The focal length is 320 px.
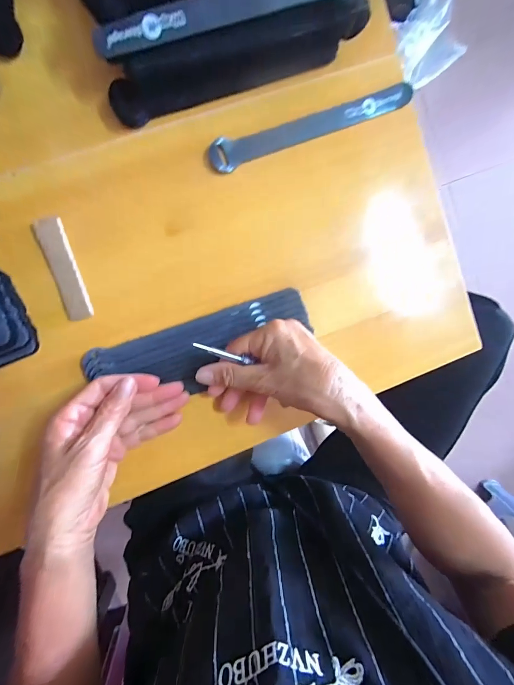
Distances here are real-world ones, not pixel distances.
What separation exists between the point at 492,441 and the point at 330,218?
5.699 ft

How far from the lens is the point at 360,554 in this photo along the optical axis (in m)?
0.266

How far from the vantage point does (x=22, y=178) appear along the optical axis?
293 millimetres

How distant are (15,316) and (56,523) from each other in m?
0.155

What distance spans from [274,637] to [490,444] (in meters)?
1.797

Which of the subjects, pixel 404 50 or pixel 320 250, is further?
pixel 404 50

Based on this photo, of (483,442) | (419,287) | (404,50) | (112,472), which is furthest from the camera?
(483,442)

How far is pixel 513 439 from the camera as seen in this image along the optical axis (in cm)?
146.8

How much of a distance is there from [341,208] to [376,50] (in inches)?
5.56

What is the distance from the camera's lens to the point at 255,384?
0.256 meters

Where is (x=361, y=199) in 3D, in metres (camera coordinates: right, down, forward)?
(0.103, -0.142, 0.316)

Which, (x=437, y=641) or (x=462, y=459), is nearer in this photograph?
(x=437, y=641)

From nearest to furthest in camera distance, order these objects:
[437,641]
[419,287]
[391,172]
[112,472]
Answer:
1. [437,641]
2. [112,472]
3. [391,172]
4. [419,287]

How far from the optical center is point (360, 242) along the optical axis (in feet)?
1.098

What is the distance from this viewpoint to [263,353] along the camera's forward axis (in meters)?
0.257

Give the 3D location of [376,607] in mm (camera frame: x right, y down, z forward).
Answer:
(83, 184, 222)

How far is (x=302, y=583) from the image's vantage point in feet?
0.833

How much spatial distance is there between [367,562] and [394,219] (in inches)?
12.27

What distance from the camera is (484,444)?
1.589 meters

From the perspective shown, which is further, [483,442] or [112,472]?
[483,442]

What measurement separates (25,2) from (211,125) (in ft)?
0.539

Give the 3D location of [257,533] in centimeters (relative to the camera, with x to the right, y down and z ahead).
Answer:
(0.1, 17.6, 29.5)

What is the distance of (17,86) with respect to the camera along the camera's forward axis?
0.875ft
